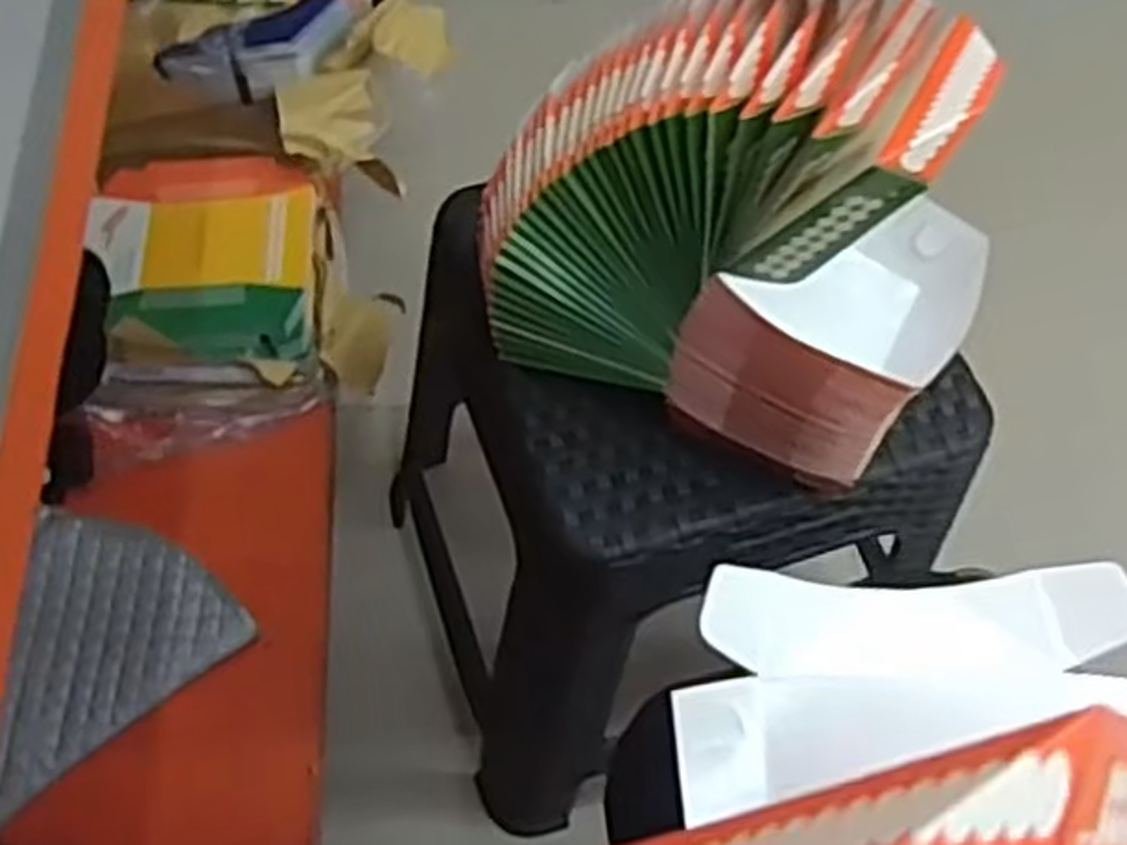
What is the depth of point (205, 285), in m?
0.94
